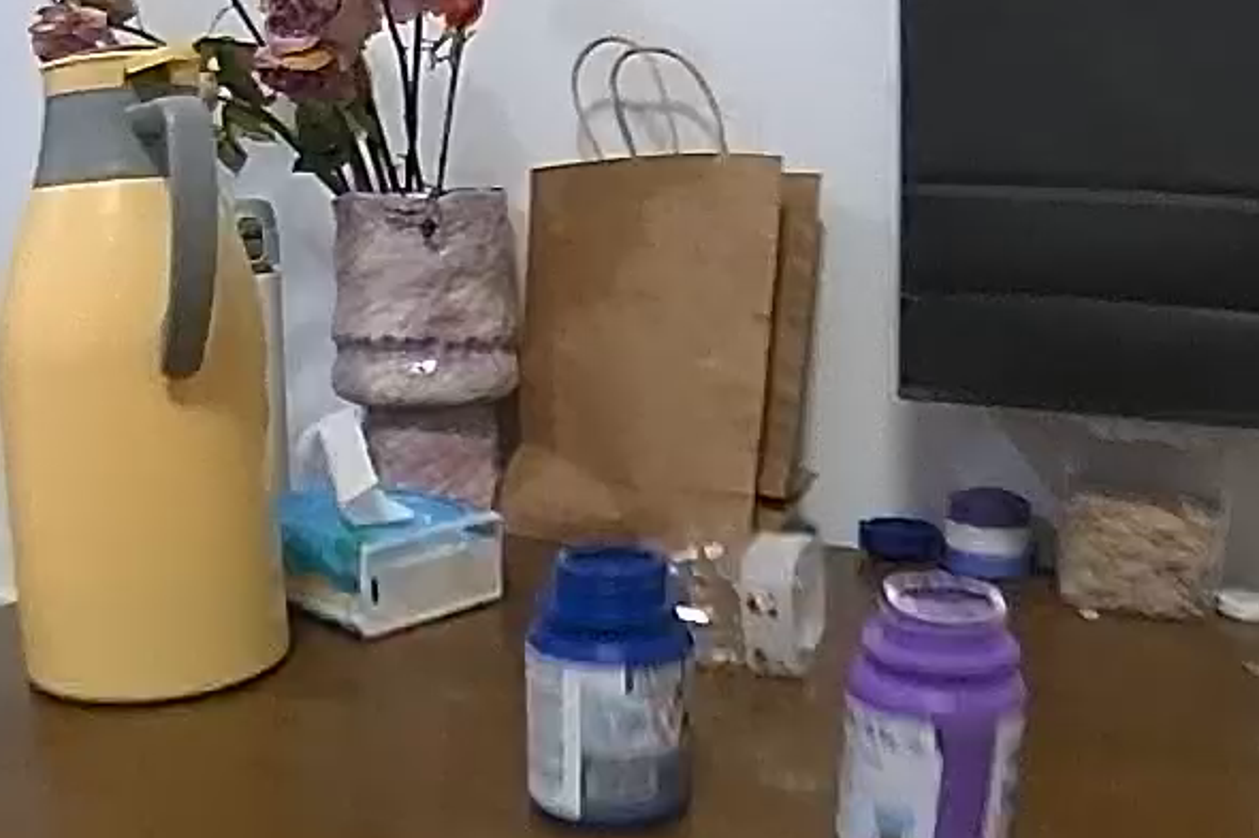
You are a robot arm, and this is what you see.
Operator: To give the tall yellow thermos @ 148,404 more sideways clearance from the purple jar @ 933,734, which way should the tall yellow thermos @ 148,404 be slid in the image, right or left?
A: right
B: left
Robot: B
Operator: Which edge should a side-to-side scan start from, left or right, if the tall yellow thermos @ 148,404 is meant to come ahead of the purple jar @ 933,734?
A: right
B: left
Robot: B
Operator: If the gripper ignored the item closer to the image's bottom edge, which of the blue jar @ 613,691 or the tall yellow thermos @ 148,404 would it pick?
A: the blue jar
B: the tall yellow thermos
Robot: B
